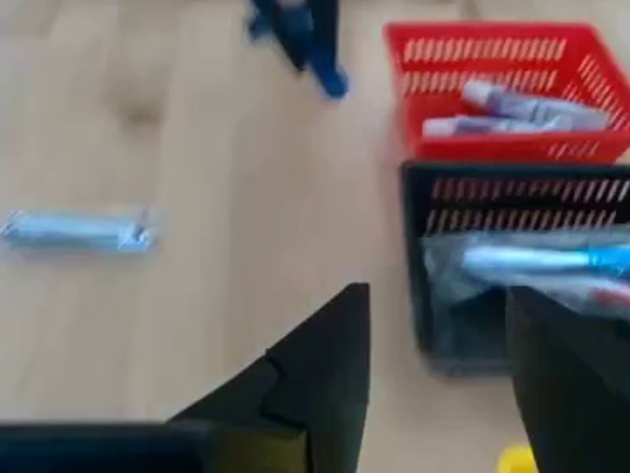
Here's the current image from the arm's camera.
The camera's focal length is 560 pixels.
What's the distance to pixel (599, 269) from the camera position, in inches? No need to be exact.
10 in
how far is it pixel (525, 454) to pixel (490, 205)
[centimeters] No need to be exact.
15 cm
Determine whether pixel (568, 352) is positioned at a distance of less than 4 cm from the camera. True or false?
false
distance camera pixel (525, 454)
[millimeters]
203 mm
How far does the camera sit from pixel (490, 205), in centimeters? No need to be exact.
31 cm
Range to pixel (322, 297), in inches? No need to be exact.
12 in
